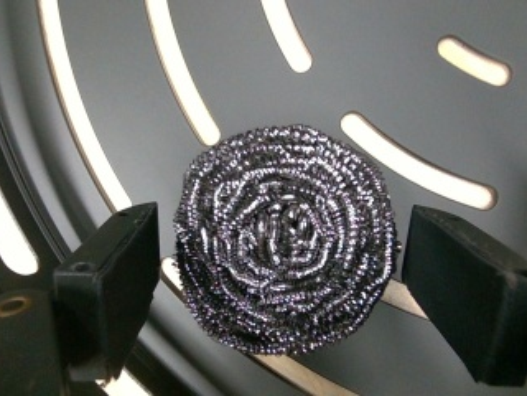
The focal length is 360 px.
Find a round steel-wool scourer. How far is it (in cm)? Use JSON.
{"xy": [284, 225], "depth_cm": 7.9}
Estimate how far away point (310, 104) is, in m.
0.12
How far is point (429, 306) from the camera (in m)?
0.08
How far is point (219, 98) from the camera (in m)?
0.13
